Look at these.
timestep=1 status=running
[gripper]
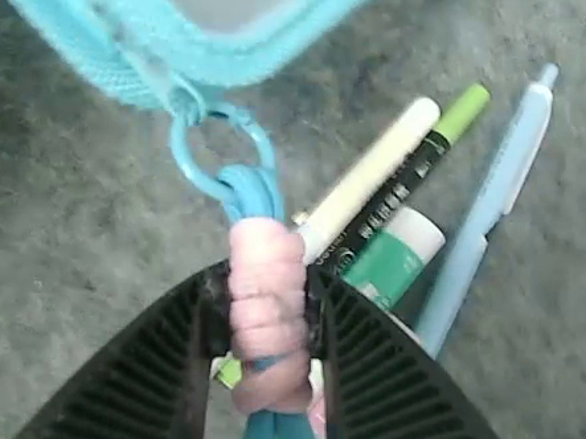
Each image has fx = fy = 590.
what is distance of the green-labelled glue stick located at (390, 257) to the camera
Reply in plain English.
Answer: Measured from the camera, the green-labelled glue stick located at (390, 257) is 20.2 cm away.
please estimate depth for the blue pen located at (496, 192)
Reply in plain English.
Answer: From the viewpoint of this photo, the blue pen located at (496, 192) is 22.0 cm away.
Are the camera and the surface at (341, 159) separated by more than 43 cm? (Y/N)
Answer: N.
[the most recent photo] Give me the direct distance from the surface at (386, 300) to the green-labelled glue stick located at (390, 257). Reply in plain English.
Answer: The estimated distance from the green-labelled glue stick located at (390, 257) to the surface at (386, 300) is 1.5 cm.
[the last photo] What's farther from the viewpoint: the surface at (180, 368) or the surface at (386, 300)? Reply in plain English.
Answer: Between the surface at (180, 368) and the surface at (386, 300), the greater distance from the camera belongs to the surface at (386, 300).
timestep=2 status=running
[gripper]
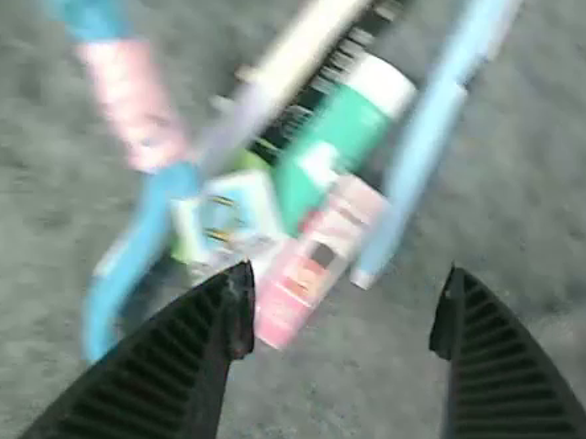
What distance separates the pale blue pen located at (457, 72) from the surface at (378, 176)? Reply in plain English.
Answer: The actual distance between the pale blue pen located at (457, 72) and the surface at (378, 176) is close to 4.2 cm.
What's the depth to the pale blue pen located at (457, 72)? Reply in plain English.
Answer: The photo places the pale blue pen located at (457, 72) at a depth of 19.1 cm.
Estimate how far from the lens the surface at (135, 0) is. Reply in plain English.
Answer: The depth of the surface at (135, 0) is 18.1 cm.
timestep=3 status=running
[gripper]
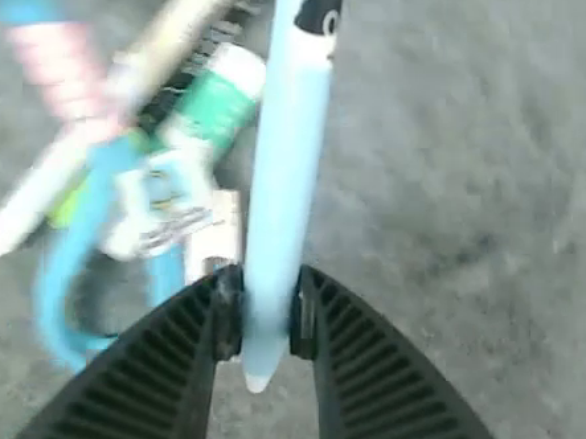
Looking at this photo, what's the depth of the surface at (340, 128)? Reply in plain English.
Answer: As far as I can tell, the surface at (340, 128) is 22.5 cm from the camera.
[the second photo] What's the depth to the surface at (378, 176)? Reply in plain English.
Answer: The surface at (378, 176) appears at a camera distance of 20.0 cm.
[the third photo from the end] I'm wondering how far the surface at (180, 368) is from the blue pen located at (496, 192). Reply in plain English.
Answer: The straight-line distance between the blue pen located at (496, 192) and the surface at (180, 368) is 15.6 cm.
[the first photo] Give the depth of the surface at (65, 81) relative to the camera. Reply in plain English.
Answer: As far as I can tell, the surface at (65, 81) is 20.3 cm from the camera.
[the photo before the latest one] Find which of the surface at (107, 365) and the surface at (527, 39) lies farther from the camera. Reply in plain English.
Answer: Of the surface at (107, 365) and the surface at (527, 39), the more distant from the viewpoint is the surface at (527, 39).
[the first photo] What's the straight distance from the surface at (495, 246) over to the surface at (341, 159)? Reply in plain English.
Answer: The direct distance between the surface at (495, 246) and the surface at (341, 159) works out to 6.8 cm.
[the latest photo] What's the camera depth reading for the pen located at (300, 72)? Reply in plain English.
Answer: Along the camera's viewing axis, the pen located at (300, 72) is 10.4 cm out.
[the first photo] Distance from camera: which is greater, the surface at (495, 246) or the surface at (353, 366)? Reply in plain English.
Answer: Measured from the camera, the farther of the surface at (495, 246) and the surface at (353, 366) is the surface at (495, 246).
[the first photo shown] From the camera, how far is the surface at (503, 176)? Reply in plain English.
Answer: The surface at (503, 176) appears at a camera distance of 22.1 cm.
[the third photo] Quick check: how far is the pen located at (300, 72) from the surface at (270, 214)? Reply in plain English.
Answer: The real-world distance between the pen located at (300, 72) and the surface at (270, 214) is approximately 2.9 cm.
